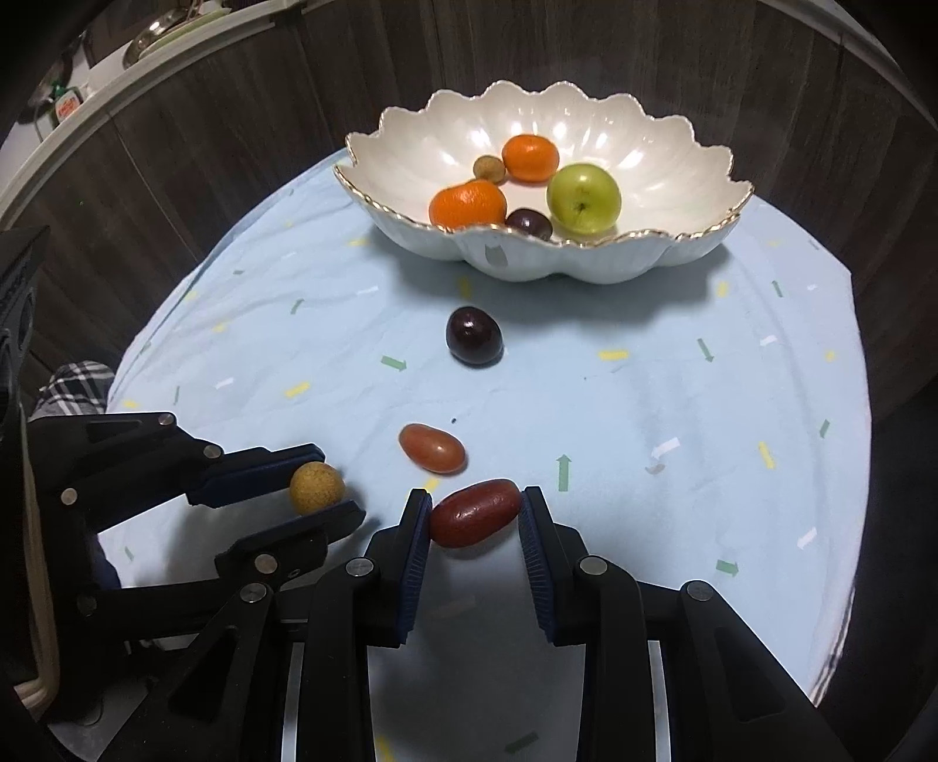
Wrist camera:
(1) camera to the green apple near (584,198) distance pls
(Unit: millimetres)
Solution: 183 millimetres
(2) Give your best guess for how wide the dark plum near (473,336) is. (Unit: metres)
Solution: 0.03 metres
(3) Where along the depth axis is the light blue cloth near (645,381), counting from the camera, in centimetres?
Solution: 17 centimetres
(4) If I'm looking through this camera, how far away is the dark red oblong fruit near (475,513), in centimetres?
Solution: 11 centimetres
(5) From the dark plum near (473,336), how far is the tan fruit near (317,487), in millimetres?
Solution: 96 millimetres
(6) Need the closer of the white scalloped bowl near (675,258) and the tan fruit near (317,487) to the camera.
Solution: the tan fruit
